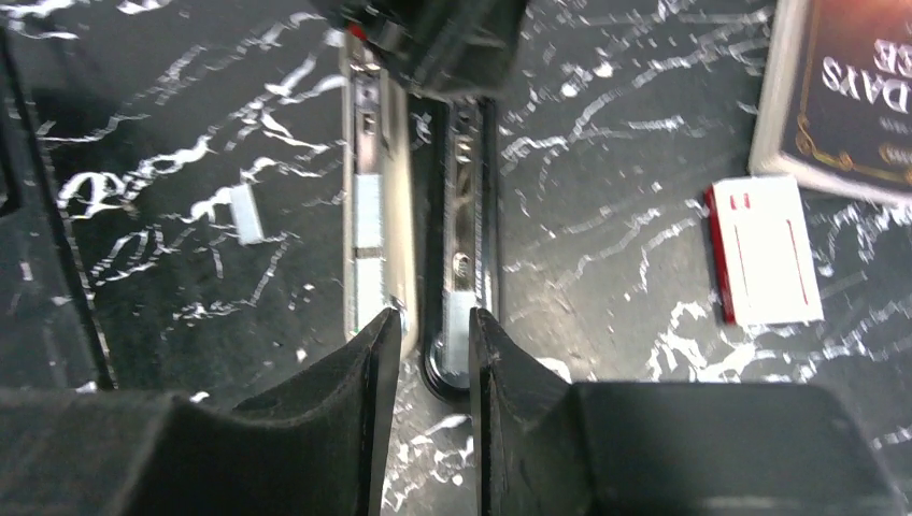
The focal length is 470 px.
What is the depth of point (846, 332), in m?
0.22
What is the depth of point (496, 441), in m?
0.08
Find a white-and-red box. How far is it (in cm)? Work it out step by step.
Location: (765, 260)
Edge pixels: (752, 177), (775, 323)
Apparent size = √((775 - 752)² + (323 - 177)²) = 148 px
Physical size ≈ 7.0 cm
Distance = focal length × physical size / apparent size = 470 × 7.0 / 148 = 22.2 cm
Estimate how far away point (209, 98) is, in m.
0.26
